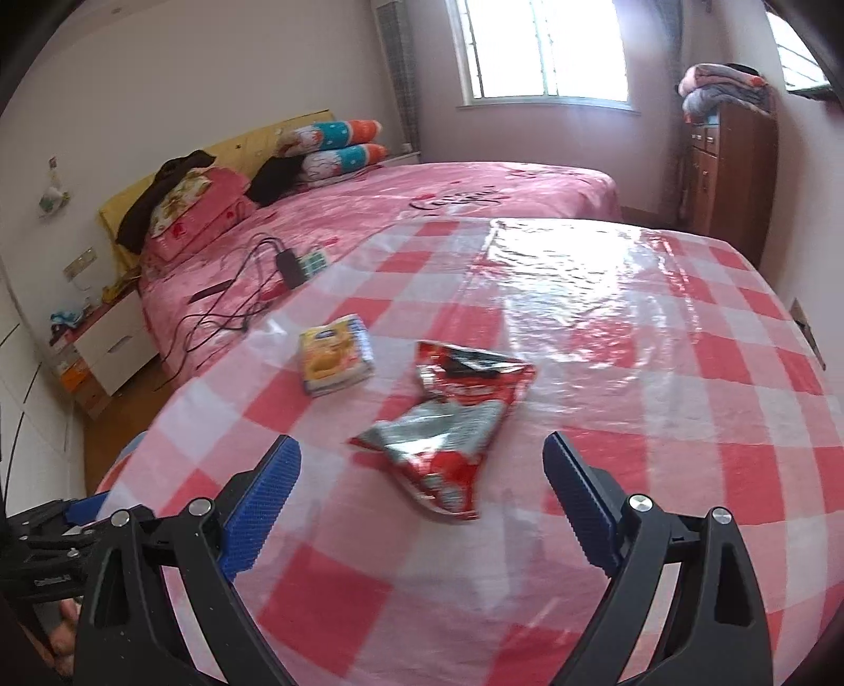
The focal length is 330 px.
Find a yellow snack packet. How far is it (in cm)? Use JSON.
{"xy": [335, 361], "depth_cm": 23.2}
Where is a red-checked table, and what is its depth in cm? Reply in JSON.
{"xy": [659, 395], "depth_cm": 17.2}
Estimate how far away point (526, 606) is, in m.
0.102
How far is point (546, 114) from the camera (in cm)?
188.8
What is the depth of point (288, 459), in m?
0.104
